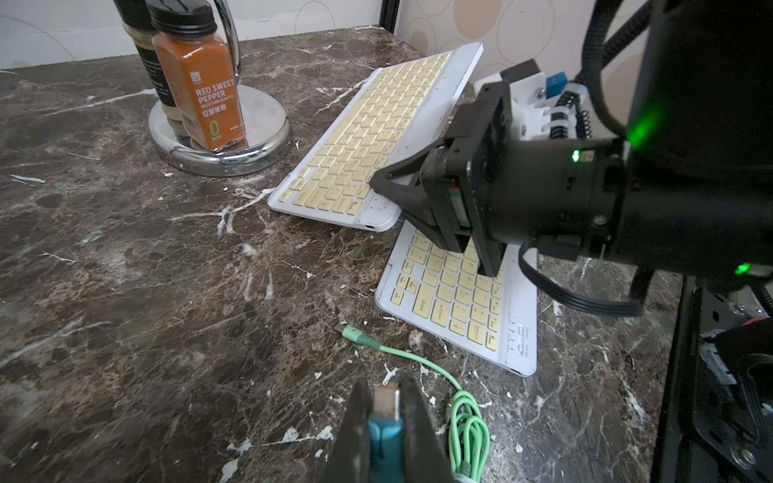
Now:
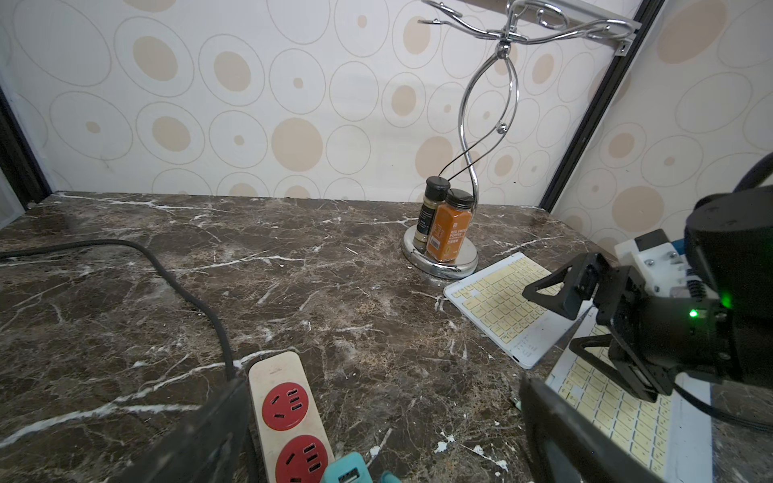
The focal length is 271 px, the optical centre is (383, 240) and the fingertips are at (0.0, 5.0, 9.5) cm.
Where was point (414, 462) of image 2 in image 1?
out of view
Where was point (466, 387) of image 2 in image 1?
[272, 344]
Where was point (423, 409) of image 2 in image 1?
[194, 425]
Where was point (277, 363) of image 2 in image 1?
out of view
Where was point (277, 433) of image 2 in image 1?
out of view
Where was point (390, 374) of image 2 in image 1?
[126, 399]
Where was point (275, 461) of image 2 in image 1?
out of view
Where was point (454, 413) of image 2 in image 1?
[251, 399]
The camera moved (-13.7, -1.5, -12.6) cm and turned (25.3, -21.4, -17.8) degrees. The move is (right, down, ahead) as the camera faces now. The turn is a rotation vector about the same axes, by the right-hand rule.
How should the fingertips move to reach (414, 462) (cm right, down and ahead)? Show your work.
In image 1: out of view, so can't triangulate
Depth ≈ 23.8 cm
Right of the camera ≈ 2.8 cm
Down from the camera ≈ 18.3 cm
From the fingertips = (right, down, depth) - fingertips = (2.8, 18.3, 23.8) - (0.0, 5.0, 9.5) = (2.8, 13.3, 14.3) cm
Would closing now pinch that exact spot? no
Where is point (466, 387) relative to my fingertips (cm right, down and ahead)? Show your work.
In image 1: (272, 344)
Lens distortion: small
With the camera's turn undone = (272, 344) rotated by (-25.3, 21.4, 17.8) degrees = (314, 461)
Parallax in x = 314 - 466 = -152 px
Pixels from centre = 314 - 383 = -69 px
Depth = (focal length × move right - pixels from centre × move ahead) / parallax = (271 × (-13.7) - (-69) × (-12.6)) / (-152) = (-3712.7 - 869.4) / (-152) = -4582.1 / (-152) = 30.1 cm
Right of the camera ≈ 9.3 cm
Down from the camera ≈ 15.3 cm
From the fingertips = (right, down, depth) - fingertips = (9.3, 15.3, 30.1) - (0.0, 5.0, 9.5) = (9.3, 10.3, 20.6) cm
Would closing now pinch that exact spot? no
